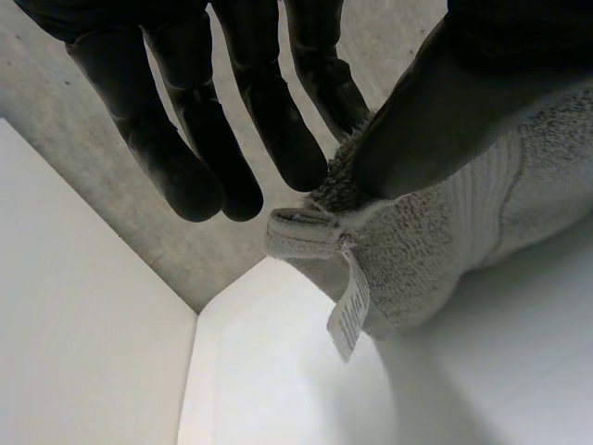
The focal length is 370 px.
Is it pixel 294,378 or pixel 438,344 that's farther from the camera?
=> pixel 294,378
Is pixel 86,202 nearer the camera than pixel 396,418, or is it the reverse?
=> pixel 396,418
Depth reading at pixel 154,325?
=> 58.8 centimetres
